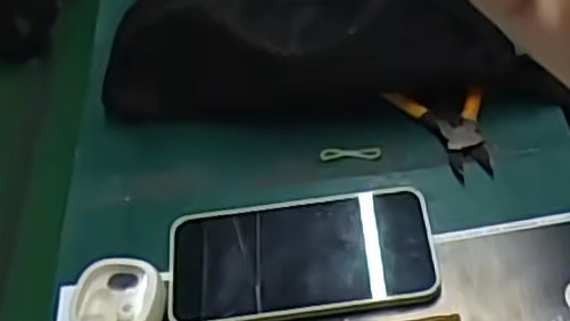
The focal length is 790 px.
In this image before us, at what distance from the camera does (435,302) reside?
46.0 centimetres

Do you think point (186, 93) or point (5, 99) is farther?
point (5, 99)

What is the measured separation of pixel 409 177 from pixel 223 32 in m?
0.150

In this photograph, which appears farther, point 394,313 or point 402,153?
point 402,153

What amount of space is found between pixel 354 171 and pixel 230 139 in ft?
0.290

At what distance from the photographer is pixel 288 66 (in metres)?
0.506

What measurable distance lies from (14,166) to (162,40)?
185mm

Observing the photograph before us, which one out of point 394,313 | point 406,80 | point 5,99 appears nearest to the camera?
point 394,313

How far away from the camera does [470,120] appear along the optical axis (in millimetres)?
517

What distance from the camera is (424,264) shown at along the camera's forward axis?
462 mm

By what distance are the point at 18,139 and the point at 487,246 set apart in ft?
1.183

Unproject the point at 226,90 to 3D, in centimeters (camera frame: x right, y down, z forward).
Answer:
(-3.8, -4.6, 52.1)

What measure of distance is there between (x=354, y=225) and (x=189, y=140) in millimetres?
134

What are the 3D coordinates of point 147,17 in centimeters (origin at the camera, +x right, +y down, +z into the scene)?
(-8.9, -9.3, 51.7)

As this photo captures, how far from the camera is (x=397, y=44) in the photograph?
19.62 inches

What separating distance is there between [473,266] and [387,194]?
71mm

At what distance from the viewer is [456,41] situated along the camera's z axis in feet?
1.627

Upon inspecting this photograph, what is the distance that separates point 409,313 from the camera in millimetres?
466

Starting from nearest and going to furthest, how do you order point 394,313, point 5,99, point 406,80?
1. point 394,313
2. point 406,80
3. point 5,99

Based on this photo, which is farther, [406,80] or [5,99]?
[5,99]

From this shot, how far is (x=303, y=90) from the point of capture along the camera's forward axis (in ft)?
1.705

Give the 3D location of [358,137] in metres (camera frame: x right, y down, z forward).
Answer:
(0.050, -0.016, 0.528)

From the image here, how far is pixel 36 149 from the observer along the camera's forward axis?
61.9 cm
